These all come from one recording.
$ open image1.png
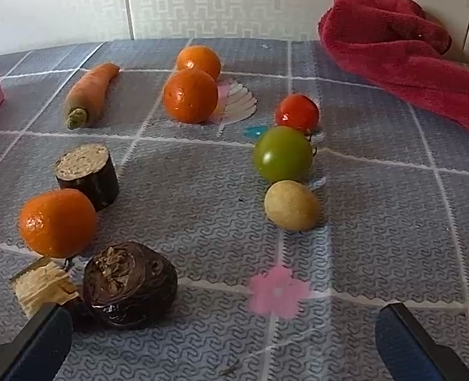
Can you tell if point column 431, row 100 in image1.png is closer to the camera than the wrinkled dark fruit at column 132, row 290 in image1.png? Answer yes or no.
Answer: No
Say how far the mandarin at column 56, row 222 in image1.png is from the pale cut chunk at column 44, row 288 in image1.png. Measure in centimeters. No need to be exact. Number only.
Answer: 4
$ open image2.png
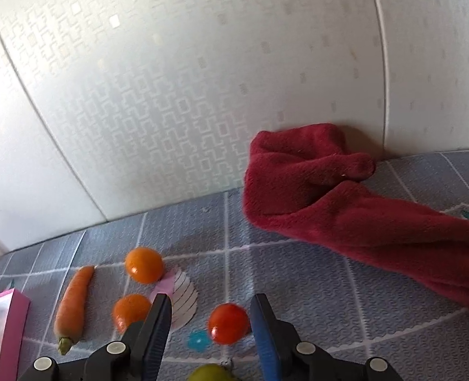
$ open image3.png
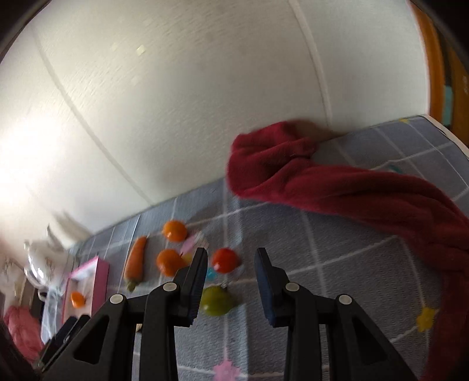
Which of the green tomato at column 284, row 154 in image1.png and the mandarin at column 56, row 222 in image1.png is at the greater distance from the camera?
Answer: green tomato
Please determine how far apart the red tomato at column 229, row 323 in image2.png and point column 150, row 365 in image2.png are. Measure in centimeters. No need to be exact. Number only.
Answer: 10
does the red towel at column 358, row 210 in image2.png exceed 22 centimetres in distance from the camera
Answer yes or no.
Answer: No
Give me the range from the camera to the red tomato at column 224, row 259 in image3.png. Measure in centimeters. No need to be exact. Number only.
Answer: 19
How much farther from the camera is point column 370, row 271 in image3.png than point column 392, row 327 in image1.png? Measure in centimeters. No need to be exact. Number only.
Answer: 3
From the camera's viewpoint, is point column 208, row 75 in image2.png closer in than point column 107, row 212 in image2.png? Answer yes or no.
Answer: Yes
